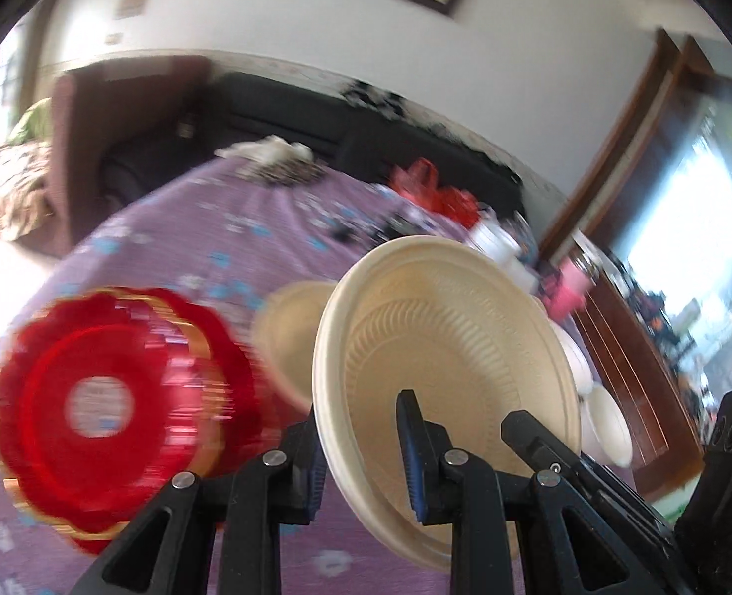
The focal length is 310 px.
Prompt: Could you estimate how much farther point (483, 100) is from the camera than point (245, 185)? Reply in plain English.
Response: Depth difference is 88 cm.

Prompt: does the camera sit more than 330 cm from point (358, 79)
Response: No.

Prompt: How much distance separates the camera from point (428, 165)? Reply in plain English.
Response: 111 cm, roughly.

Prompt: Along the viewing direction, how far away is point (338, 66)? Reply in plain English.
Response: I'd estimate 129 cm.

